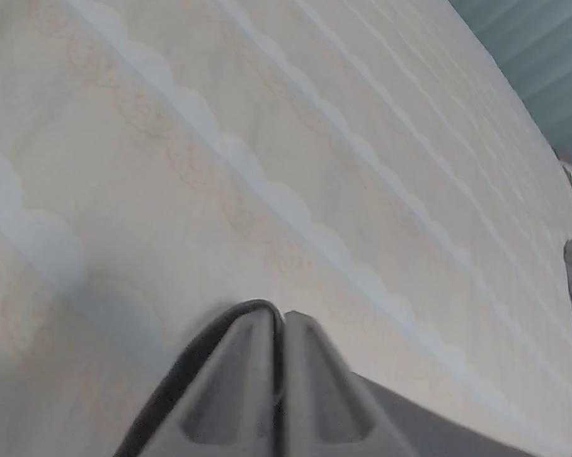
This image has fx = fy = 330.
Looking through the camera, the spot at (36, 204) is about 8 cm away.
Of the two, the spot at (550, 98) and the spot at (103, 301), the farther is the spot at (550, 98).
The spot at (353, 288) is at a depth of 16 cm.
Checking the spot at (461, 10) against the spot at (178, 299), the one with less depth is the spot at (178, 299).
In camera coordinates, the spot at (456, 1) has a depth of 108 cm.
